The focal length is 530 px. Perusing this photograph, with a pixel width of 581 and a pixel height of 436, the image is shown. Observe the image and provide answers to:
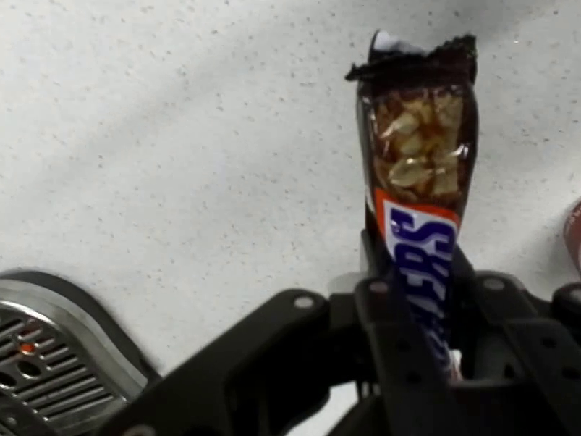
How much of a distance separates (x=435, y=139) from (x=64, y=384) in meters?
0.408

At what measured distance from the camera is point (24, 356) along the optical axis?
42.7 cm

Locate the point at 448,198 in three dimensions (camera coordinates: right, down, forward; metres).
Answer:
(0.043, -0.005, 0.142)

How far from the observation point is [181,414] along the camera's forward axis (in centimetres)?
8.8

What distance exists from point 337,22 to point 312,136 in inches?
2.60

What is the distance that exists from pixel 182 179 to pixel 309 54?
0.118 metres

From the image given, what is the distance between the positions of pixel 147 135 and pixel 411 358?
26.9 centimetres

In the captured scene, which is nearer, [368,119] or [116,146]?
[368,119]

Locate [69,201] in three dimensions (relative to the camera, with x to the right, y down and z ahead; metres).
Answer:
(-0.151, -0.011, 0.368)

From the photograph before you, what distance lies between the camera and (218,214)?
1.152 ft

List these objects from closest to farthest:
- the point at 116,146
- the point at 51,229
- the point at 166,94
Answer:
the point at 166,94, the point at 116,146, the point at 51,229

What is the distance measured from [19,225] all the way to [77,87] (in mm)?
130

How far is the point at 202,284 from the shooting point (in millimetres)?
391

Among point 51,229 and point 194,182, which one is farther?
point 51,229

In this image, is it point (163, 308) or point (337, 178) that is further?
point (163, 308)

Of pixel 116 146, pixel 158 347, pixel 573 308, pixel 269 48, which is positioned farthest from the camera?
pixel 158 347

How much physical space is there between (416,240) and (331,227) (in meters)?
0.196

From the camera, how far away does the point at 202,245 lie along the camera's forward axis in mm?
369

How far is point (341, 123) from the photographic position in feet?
0.978

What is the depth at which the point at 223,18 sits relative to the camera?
0.907 feet

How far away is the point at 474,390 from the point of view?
0.300ft

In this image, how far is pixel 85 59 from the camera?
0.304 m

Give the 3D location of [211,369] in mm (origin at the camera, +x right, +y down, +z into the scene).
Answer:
(-15, 28, 99)
